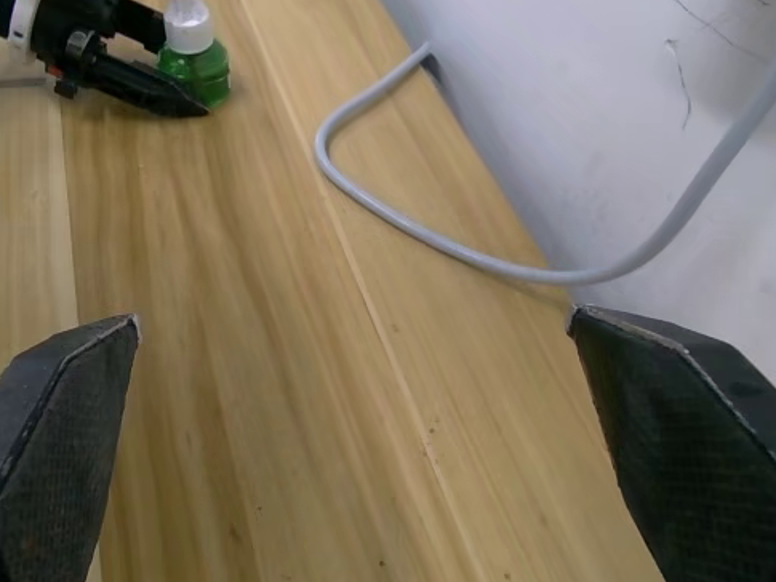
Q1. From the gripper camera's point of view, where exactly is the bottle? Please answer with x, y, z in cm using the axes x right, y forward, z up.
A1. (-6.9, 38.3, 12.7)

